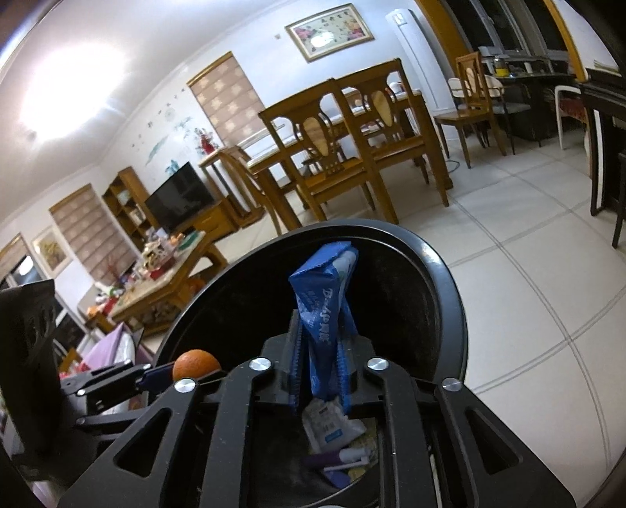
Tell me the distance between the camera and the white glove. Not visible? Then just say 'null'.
null

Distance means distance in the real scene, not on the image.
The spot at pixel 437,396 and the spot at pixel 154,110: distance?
14.3 feet

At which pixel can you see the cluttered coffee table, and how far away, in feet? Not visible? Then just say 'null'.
156,281, 5.5 feet

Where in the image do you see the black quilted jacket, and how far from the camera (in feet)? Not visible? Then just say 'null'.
null

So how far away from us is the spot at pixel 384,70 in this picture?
3.1 feet

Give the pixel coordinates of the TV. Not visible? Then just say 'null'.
180,199

